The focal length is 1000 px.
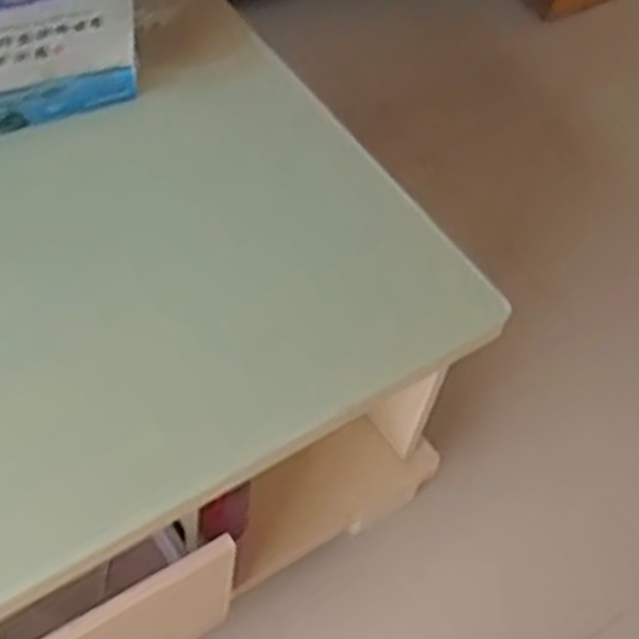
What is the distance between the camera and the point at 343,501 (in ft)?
4.321

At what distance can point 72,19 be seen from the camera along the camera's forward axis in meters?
1.044

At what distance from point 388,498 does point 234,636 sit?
0.270 m

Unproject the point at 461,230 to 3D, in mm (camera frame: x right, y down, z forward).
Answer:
(341, -213, 2456)

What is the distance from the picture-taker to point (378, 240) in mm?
1220

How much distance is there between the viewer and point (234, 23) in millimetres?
1278

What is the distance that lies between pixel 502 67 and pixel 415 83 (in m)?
0.193

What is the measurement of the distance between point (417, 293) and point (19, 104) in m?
0.509

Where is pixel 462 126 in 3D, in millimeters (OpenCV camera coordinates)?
(319, -431, 2289)

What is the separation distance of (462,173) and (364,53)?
36.7 cm

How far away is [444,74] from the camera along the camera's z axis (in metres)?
2.231

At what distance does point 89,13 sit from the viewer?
104.3 cm

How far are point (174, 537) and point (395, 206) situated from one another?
1.505 ft

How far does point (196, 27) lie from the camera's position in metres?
1.278

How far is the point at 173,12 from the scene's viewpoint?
1.267 m

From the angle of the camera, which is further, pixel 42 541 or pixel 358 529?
pixel 358 529

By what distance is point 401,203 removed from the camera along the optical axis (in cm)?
118.4

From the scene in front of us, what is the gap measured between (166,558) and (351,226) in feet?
1.481

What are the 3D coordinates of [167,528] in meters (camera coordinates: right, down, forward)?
(-0.166, 0.229, 1.080)
